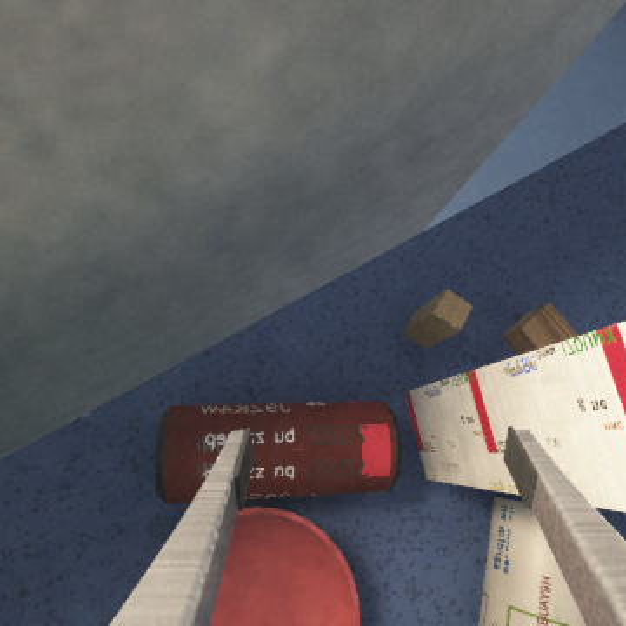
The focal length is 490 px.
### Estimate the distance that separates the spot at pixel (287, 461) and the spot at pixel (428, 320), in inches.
4.8

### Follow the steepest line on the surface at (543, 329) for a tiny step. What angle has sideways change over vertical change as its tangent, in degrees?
90

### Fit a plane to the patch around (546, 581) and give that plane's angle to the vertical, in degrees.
58

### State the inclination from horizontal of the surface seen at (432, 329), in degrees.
90

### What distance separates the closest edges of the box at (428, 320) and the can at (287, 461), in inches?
2.2

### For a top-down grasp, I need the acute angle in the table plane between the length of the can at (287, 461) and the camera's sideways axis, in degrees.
1

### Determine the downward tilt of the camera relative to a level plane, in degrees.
72

